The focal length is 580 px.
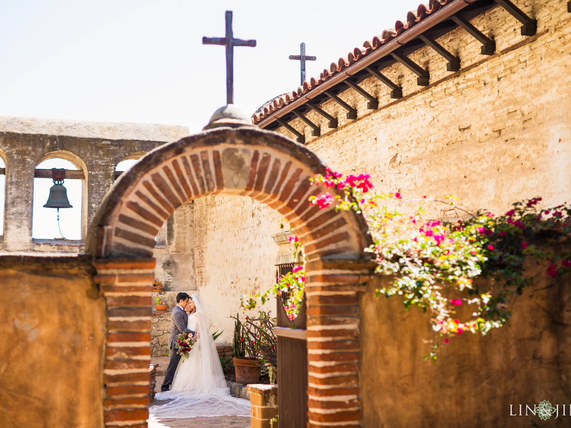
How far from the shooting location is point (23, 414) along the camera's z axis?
3752 millimetres

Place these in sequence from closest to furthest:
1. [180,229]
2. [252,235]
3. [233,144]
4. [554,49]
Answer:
[233,144]
[554,49]
[252,235]
[180,229]

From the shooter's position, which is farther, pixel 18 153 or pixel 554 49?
pixel 18 153

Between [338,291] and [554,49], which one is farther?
[554,49]

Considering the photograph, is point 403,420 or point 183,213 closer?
point 403,420

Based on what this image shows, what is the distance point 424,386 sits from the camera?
4.37 metres

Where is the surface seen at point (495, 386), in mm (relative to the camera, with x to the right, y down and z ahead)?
(1614, 1322, 4424)

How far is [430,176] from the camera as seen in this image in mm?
7002

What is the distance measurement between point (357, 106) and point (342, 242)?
4541 millimetres

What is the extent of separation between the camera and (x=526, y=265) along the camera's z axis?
4549 mm

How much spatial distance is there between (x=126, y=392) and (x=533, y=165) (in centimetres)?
431

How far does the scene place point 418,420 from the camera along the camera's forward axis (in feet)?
14.2

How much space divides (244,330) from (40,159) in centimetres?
568

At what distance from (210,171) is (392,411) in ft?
7.33

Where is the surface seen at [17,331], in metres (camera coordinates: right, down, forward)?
(-1.77, 0.78, 3.81)

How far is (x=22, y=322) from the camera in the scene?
3.82 m

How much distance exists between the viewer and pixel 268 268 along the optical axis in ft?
34.0

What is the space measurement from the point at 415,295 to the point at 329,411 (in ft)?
3.43

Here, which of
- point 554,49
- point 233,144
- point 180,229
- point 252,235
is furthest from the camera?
point 180,229

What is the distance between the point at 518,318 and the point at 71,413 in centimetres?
334

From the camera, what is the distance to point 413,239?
4321mm

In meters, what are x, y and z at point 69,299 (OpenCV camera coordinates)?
(-1.46, 0.58, 3.90)

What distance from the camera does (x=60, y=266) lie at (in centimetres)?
389
